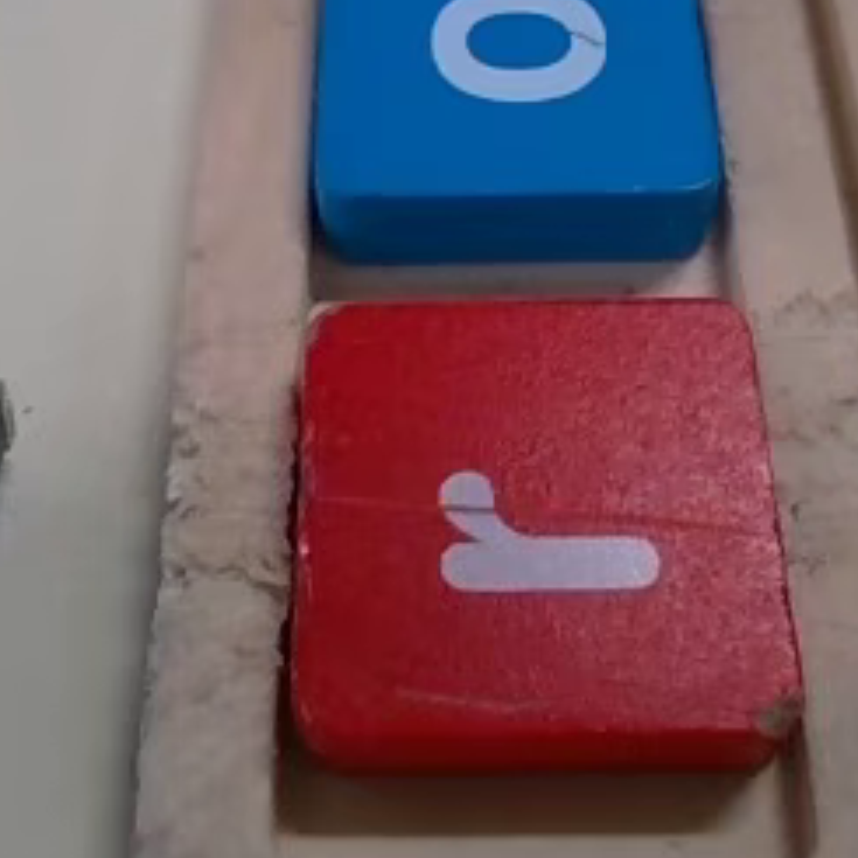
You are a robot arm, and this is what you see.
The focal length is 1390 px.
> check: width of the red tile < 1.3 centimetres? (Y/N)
N.
